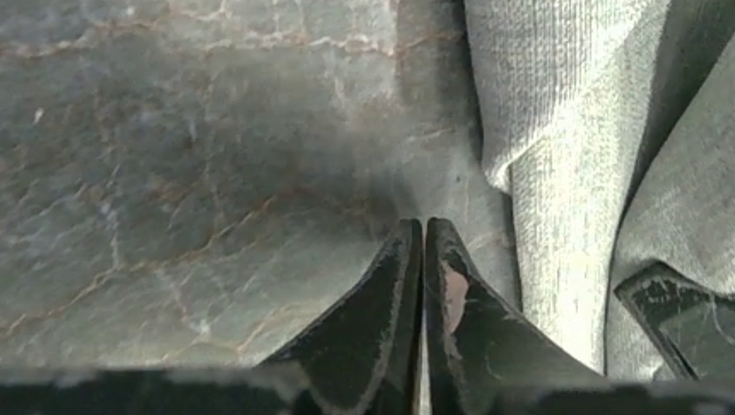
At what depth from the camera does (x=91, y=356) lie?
0.130m

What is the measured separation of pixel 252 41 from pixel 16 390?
9.0cm

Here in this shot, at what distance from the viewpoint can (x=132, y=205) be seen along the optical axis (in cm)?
12.2

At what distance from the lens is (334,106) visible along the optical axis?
133 mm

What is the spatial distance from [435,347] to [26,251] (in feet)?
0.217

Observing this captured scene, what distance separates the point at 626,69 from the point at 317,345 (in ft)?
0.308

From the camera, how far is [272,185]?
134mm

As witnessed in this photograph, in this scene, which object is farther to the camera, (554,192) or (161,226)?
(554,192)

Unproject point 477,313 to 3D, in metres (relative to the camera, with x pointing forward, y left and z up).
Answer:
(0.096, -0.014, -0.014)

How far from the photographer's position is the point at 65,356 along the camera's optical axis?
0.128m

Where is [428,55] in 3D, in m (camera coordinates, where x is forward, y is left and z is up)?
(0.139, -0.012, 0.029)

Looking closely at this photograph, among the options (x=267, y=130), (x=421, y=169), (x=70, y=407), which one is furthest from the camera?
(x=421, y=169)

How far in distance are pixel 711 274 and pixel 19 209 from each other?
5.40 inches

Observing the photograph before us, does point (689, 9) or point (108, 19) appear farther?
point (689, 9)

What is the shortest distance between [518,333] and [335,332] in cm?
2.2

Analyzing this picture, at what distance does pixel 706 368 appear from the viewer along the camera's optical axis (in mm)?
175

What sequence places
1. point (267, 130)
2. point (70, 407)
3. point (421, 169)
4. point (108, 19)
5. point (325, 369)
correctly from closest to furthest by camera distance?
point (70, 407) → point (325, 369) → point (108, 19) → point (267, 130) → point (421, 169)

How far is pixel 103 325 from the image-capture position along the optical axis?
0.423 ft

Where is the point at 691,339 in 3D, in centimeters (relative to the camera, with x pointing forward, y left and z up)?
(17.3, -7.7, -3.1)

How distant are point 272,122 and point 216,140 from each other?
0.033 ft

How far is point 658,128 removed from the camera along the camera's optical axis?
16.4cm

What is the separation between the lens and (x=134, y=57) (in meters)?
0.112

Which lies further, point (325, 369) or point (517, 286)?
point (517, 286)
